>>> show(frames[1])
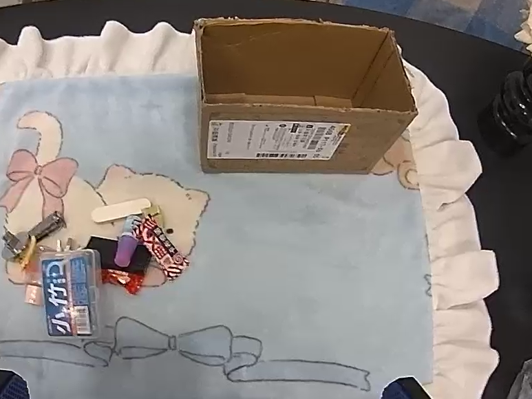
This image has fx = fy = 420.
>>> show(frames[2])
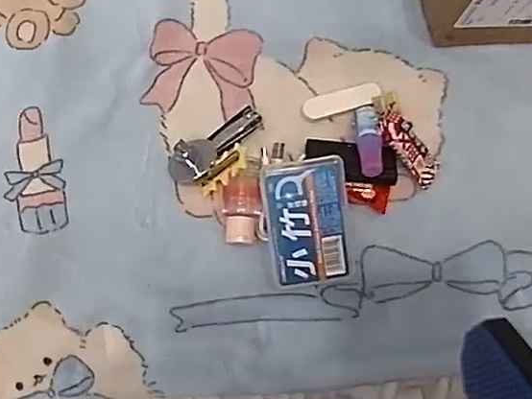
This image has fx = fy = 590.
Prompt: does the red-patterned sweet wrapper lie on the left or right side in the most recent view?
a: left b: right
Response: b

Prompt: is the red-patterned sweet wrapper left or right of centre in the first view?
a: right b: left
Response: b

